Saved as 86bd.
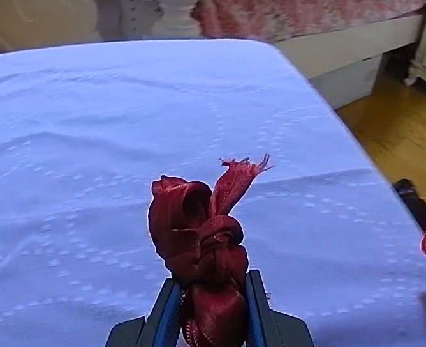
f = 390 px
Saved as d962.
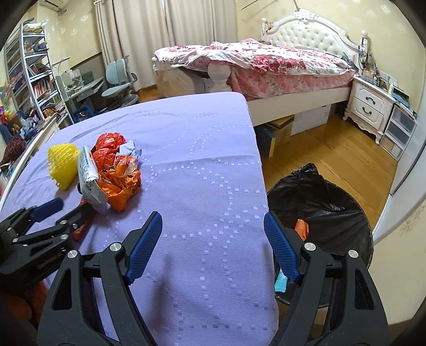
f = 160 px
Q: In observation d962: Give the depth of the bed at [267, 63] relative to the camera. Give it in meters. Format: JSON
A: {"answer_m": 0.622}
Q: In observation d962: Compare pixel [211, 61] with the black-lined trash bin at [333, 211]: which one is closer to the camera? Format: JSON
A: {"answer": "black-lined trash bin at [333, 211]"}
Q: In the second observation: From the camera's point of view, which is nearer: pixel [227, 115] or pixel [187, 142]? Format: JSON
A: {"answer": "pixel [187, 142]"}
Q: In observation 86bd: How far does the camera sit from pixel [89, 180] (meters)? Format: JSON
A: {"answer_m": 0.239}
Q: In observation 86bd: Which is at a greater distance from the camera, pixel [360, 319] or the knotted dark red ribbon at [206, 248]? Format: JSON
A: {"answer": "pixel [360, 319]"}
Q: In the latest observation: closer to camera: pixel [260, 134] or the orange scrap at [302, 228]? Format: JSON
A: {"answer": "orange scrap at [302, 228]"}
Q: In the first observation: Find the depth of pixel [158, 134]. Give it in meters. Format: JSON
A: {"answer_m": 0.282}
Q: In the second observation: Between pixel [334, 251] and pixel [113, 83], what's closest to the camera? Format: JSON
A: {"answer": "pixel [334, 251]"}
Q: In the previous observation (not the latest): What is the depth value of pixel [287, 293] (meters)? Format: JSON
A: {"answer_m": 0.187}
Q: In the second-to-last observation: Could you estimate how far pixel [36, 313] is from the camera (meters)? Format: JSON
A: {"answer_m": 0.164}
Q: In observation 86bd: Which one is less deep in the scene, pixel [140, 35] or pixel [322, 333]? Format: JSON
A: {"answer": "pixel [322, 333]"}
